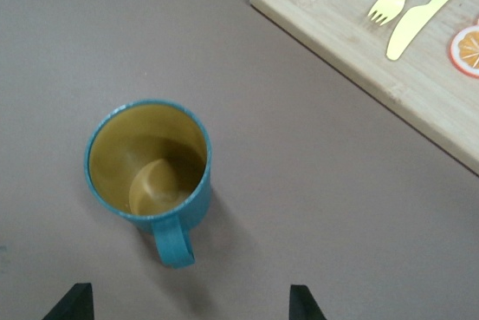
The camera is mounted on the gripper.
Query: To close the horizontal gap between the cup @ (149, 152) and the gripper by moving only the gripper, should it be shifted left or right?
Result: left
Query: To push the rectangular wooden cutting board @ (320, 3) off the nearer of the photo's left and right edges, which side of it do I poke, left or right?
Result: left
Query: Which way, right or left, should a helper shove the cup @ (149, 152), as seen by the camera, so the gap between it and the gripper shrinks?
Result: right
